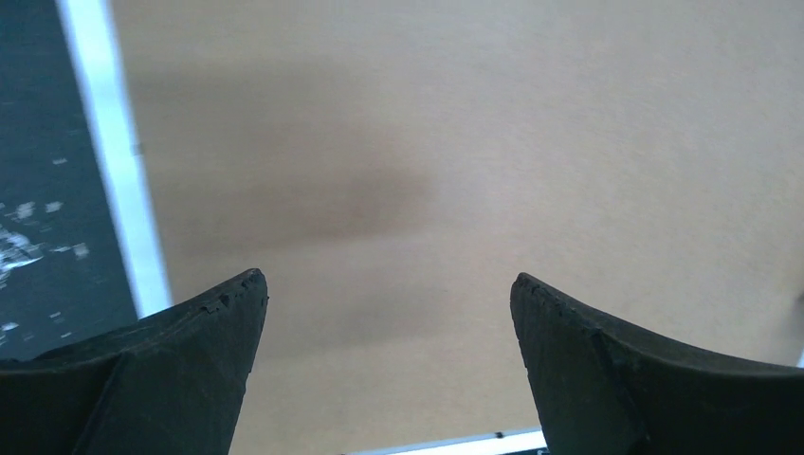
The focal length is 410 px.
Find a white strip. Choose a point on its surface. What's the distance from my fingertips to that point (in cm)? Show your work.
Where the fingertips would meet: at (388, 280), depth: about 14.9 cm
White strip: at (87, 23), depth: about 16.3 cm
Ahead = object depth - fingertip depth = 16.3 - 14.9 = 1.4 cm
Right of the fingertips: about -12.1 cm
Down from the fingertips: about -10.2 cm
Straight-line distance = sqrt(ahead^2 + right^2 + down^2) = sqrt(1.4^2 + (-12.1)^2 + (-10.2)^2) = 15.9 cm
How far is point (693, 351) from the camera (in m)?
0.081
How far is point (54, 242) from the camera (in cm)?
19.5
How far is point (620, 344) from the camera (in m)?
0.082
